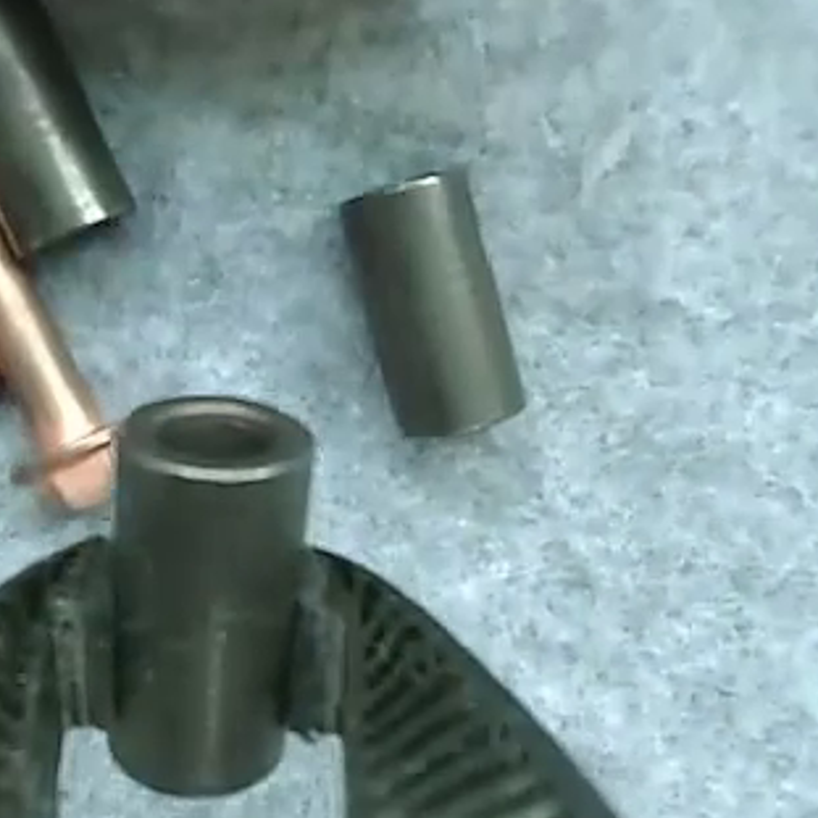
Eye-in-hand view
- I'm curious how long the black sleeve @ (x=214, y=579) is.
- Approx. 3.8 cm
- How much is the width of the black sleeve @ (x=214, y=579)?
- Approx. 1.7 cm
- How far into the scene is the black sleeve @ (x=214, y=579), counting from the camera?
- Approx. 10.7 cm
